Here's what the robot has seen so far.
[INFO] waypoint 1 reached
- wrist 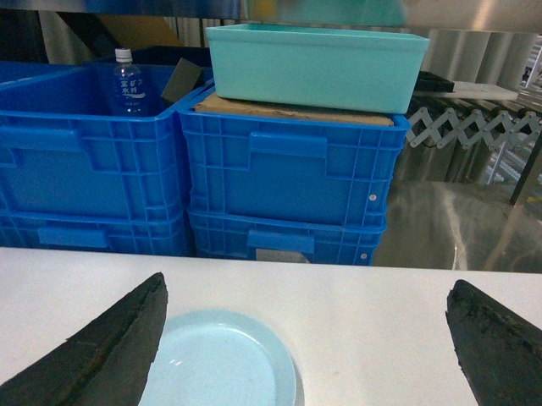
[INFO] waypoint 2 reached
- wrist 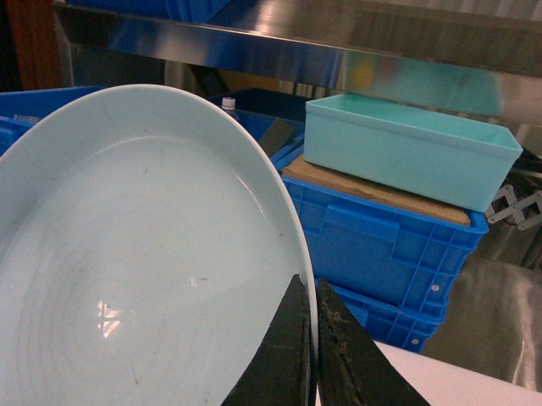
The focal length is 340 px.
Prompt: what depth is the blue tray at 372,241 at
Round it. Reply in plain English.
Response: Measured from the camera, the blue tray at 372,241 is 50 centimeters away.

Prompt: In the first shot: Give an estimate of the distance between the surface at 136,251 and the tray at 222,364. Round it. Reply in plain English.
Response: Straight-line distance, the surface at 136,251 to the tray at 222,364: 26 centimeters.

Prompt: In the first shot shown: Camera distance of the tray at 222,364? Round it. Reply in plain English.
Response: The camera sees the tray at 222,364 at a depth of 36 centimeters.

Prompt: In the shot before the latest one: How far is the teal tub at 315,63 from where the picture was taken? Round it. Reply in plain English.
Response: The camera sees the teal tub at 315,63 at a depth of 48 centimeters.

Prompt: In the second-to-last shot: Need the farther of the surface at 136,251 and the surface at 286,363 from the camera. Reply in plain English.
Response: Of the surface at 136,251 and the surface at 286,363, the more distant from the viewpoint is the surface at 136,251.

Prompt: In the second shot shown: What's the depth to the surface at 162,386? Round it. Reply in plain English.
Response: The distance between the lens and the surface at 162,386 is 11 centimeters.

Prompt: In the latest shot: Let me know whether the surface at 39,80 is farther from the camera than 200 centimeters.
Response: Nope

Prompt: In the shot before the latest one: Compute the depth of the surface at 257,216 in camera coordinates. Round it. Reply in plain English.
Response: The depth of the surface at 257,216 is 53 centimeters.

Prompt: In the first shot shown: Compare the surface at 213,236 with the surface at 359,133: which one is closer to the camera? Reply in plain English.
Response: For the surface at 213,236 versus the surface at 359,133, closer to the camera is the surface at 359,133.

